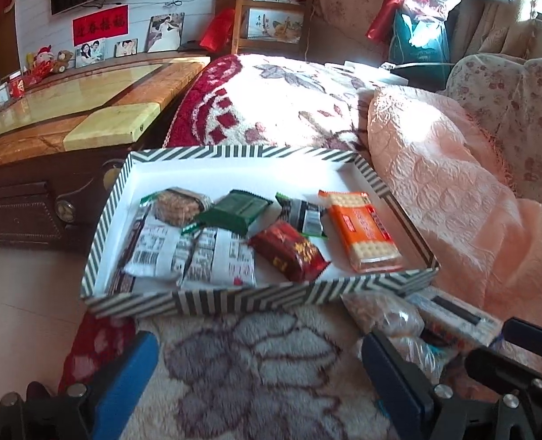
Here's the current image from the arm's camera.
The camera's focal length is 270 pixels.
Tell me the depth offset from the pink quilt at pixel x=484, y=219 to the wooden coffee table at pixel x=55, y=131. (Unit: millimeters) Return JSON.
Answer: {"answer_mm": 150}
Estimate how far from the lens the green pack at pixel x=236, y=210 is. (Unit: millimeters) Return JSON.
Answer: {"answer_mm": 268}
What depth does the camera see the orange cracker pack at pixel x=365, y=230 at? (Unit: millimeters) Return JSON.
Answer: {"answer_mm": 275}
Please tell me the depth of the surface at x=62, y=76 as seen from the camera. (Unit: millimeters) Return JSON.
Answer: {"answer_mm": 1204}
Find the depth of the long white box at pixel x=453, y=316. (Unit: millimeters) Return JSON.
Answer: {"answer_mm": 197}
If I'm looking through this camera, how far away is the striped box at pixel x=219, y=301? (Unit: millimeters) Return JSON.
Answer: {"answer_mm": 193}
